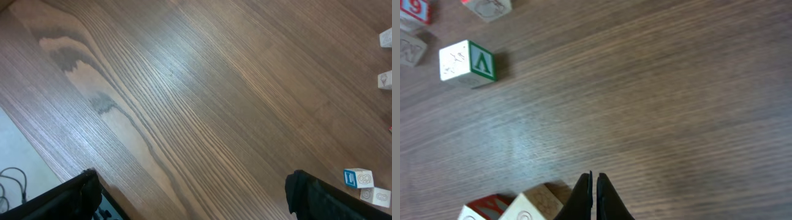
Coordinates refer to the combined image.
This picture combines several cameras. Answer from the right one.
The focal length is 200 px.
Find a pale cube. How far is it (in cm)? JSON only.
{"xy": [533, 204], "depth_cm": 13.1}
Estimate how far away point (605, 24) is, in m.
0.169
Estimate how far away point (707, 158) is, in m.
0.136
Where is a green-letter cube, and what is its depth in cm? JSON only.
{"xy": [467, 61], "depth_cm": 16.1}
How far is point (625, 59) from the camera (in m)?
0.160
